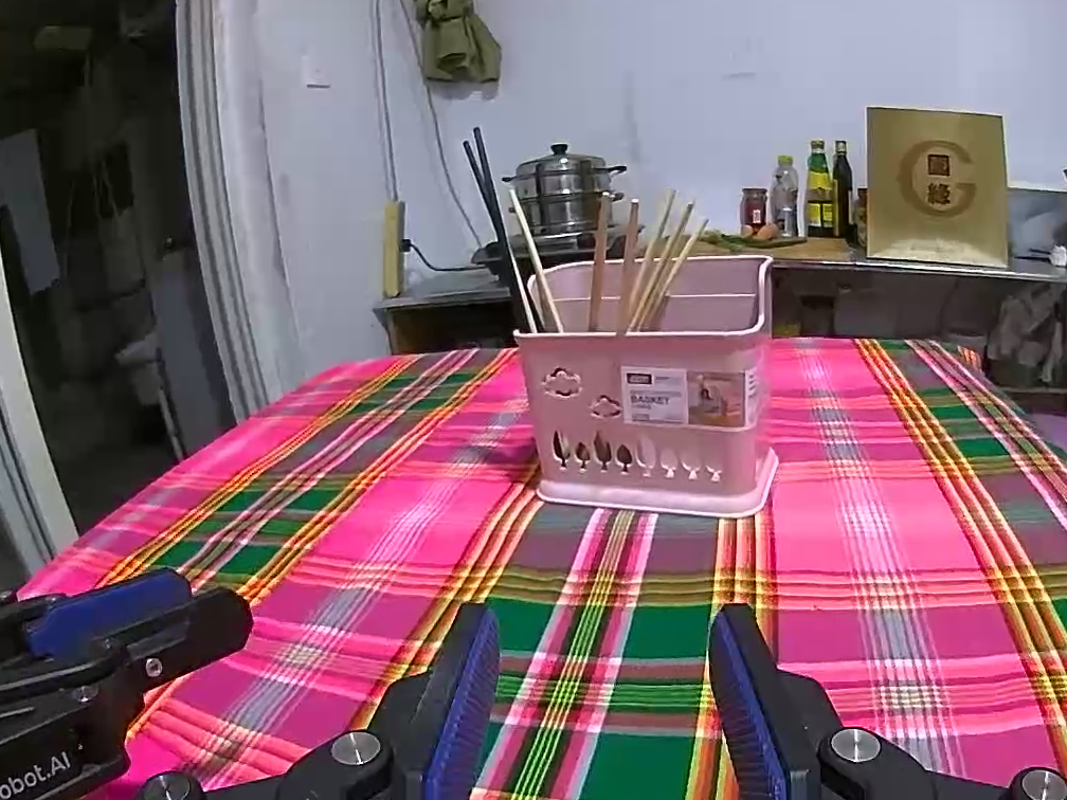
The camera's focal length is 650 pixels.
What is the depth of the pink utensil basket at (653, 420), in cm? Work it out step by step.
Real size ~ 14.3 cm
Edges: (527, 393), (767, 384)
Apparent size = sqrt((767 - 527)**2 + (393 - 384)**2) = 240 px
Depth = focal length * real size / apparent size = 650 * 14.3 / 240 = 38.7 cm
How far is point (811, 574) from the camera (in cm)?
31.1
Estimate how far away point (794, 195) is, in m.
1.520
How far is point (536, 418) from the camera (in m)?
0.402
